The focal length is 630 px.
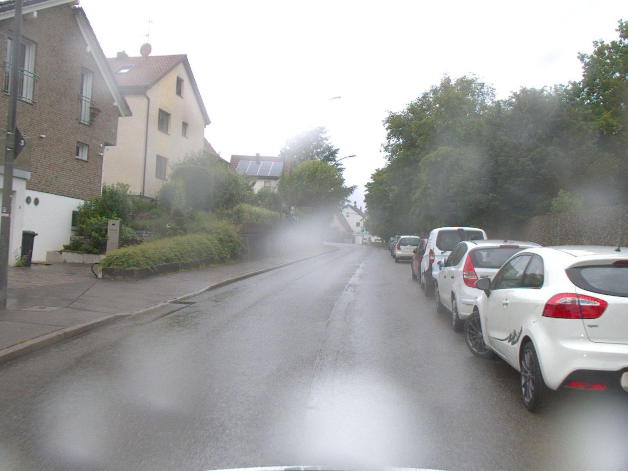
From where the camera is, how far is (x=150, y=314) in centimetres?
1186

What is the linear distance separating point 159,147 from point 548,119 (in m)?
24.4

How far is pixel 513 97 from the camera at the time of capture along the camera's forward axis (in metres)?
25.8

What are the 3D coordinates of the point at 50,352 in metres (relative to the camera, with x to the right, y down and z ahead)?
(-3.41, 1.44, 8.13)

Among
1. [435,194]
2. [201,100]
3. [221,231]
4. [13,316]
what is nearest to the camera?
[13,316]

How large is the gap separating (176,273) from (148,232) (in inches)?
292

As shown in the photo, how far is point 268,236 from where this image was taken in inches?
1515

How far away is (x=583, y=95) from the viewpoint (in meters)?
38.0

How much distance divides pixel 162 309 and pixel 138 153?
1056 inches

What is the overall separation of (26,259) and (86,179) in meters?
8.86

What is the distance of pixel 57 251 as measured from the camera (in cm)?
2535

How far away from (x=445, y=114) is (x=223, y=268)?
94.7 feet

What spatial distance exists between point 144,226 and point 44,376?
21.5 meters

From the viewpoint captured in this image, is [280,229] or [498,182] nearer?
[498,182]

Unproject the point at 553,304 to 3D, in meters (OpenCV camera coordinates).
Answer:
(2.10, 0.58, 5.62)

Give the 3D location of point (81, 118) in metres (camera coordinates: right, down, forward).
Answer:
(-10.07, -4.82, 27.22)

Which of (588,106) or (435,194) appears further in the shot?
(435,194)

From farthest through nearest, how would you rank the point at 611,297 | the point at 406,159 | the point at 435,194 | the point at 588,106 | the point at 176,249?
1. the point at 406,159
2. the point at 435,194
3. the point at 588,106
4. the point at 176,249
5. the point at 611,297

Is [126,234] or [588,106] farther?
[588,106]

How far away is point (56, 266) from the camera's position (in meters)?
21.7

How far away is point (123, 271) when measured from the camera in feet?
58.0

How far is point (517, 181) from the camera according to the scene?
2345 centimetres

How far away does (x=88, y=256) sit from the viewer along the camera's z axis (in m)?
24.3
